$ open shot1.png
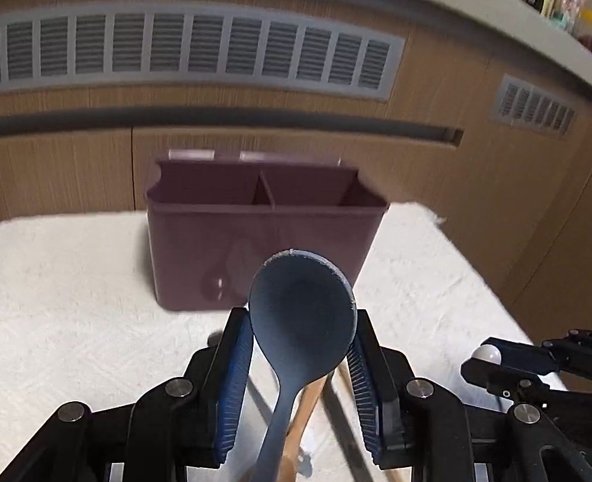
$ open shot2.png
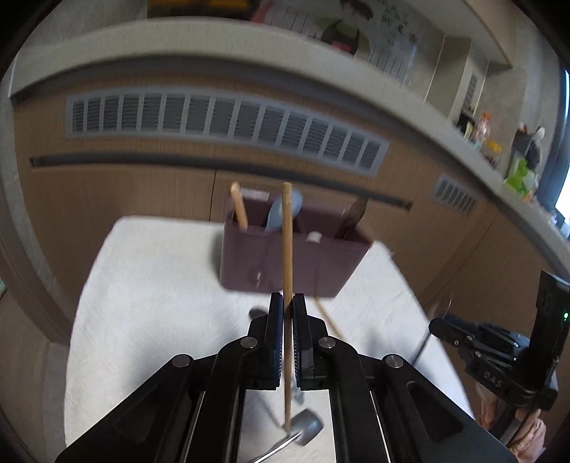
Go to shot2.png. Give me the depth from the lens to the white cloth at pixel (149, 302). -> Approximately 223 mm.
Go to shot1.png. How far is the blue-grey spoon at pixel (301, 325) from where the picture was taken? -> 113 mm from the camera.
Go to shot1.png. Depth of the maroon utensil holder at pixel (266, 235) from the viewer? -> 263 mm, roughly.
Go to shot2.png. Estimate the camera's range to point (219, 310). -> Looks like 251 mm.
